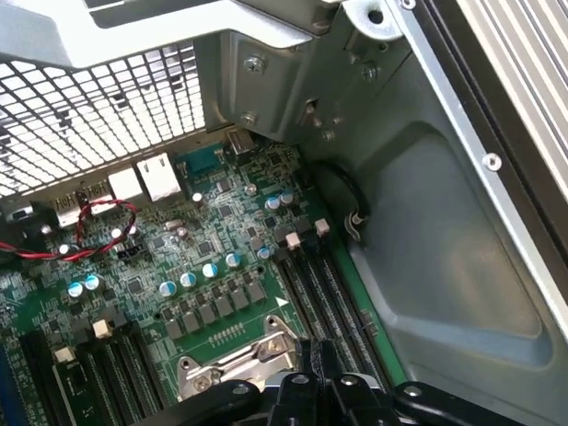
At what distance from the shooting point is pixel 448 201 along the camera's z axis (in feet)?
0.439

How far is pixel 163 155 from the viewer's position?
0.673ft

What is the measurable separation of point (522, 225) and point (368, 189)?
100 mm

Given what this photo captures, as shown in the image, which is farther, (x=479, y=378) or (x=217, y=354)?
(x=217, y=354)

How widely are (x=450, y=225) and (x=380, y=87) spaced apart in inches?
2.34

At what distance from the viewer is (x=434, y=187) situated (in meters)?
0.138

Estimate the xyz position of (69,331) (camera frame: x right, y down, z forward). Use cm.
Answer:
(-12.4, 6.8, 20.7)

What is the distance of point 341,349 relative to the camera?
0.743 ft

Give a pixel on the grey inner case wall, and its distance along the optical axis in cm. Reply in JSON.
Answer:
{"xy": [444, 265], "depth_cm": 15.5}

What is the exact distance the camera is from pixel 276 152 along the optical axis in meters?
0.248

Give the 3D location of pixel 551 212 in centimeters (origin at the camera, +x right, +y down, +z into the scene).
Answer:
(7.0, 0.0, 9.3)

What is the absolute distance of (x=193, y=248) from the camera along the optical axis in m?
0.227

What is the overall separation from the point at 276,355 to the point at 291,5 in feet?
0.601

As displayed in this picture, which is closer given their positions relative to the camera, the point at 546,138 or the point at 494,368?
the point at 546,138

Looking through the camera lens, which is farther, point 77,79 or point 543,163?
point 77,79

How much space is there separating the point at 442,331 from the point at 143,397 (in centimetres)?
16.6

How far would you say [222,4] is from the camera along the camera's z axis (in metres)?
0.109

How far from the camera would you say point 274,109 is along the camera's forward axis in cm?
16.2
